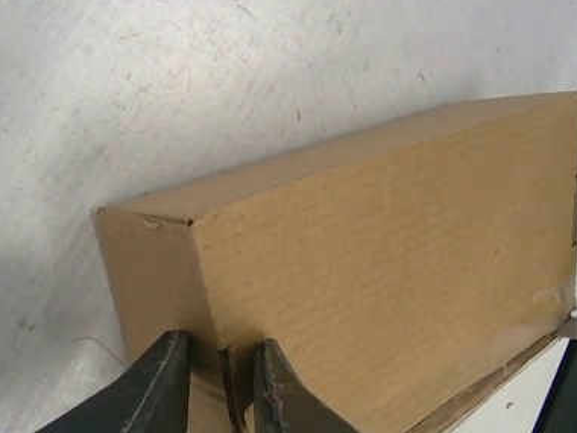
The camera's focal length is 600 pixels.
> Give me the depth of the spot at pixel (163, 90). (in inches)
7.0
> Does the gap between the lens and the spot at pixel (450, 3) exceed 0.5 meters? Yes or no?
no
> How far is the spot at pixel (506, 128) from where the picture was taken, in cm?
21.1
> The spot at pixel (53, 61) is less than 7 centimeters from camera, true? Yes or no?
no
